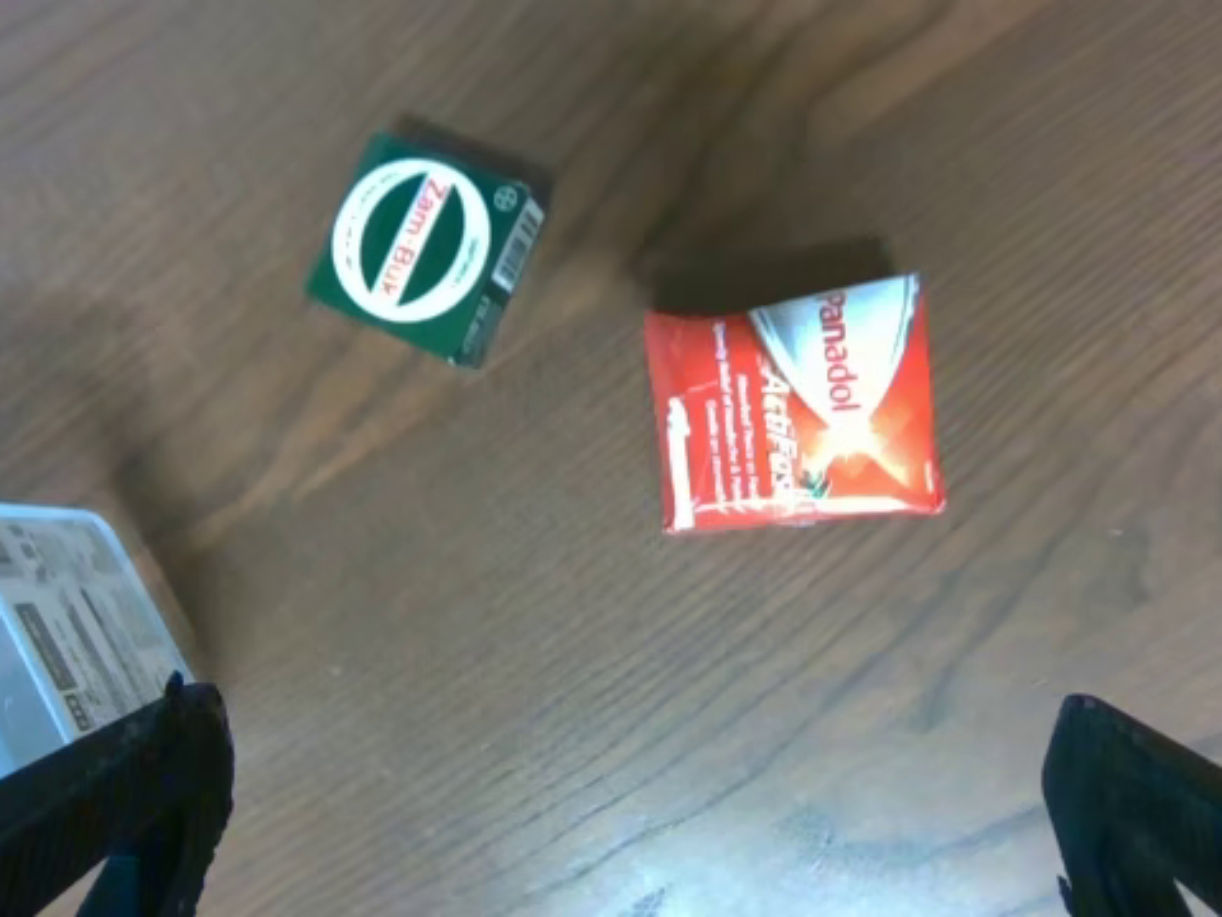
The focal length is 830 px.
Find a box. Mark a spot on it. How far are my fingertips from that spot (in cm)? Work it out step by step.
Where the fingertips would meet: at (634, 758), depth ≈ 9.5 cm
Box: at (431, 240), depth ≈ 27.4 cm
Forward = object depth - fingertip depth = 27.4 - 9.5 = 17.9 cm
Right of the fingertips ≈ -6.8 cm
Down from the fingertips ≈ -10.6 cm
Total distance = √(forward² + right² + down²) = √(17.9² + (-6.8)² + (-10.6)²) = 21.9 cm
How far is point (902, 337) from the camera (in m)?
0.239
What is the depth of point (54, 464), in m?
0.320
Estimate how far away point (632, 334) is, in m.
0.288
